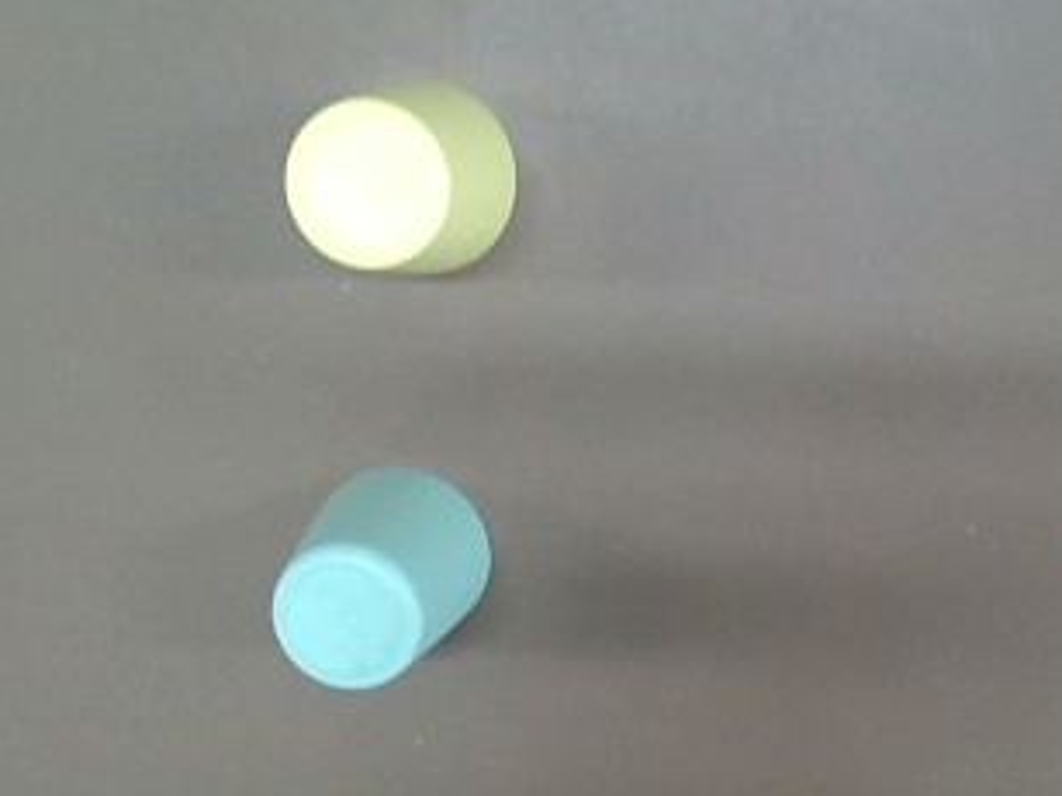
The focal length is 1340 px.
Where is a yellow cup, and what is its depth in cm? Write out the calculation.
Pixel: (403, 171)
Edges: (399, 88), (399, 271)
Span in pixels = 271 - 88 = 183 px
Physical span ≈ 6.3 cm
Depth = focal length · physical span / span in pixels = 1340 · 6.3 / 183 = 46.1 cm
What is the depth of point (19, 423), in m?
0.56
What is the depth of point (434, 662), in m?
0.58
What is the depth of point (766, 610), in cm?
56.7
